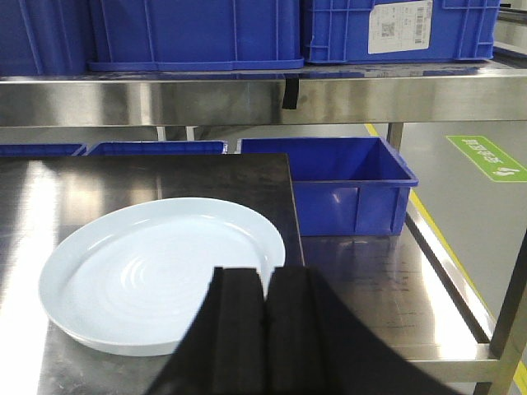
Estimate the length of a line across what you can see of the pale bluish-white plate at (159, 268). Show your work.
True size: about 16.7 cm
Endpoints: (63, 330), (250, 210)
Apparent size = sqrt((250 - 63)^2 + (330 - 210)^2) = 222 px
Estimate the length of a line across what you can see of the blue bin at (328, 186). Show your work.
True size: about 29.4 cm
Endpoints: (328, 138), (328, 235)
Apparent size = 235 - 138 = 97 px
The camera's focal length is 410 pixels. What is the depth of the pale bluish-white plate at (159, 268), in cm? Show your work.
Distance = focal length * true size / apparent size = 410 * 16.7 / 222 = 30.8 cm
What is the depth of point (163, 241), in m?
0.347
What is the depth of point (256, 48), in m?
0.656
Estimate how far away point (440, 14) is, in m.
0.683
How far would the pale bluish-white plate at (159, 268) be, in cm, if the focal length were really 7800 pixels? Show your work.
Distance = focal length * true size / apparent size = 7800 * 16.7 / 222 = 586.8 cm
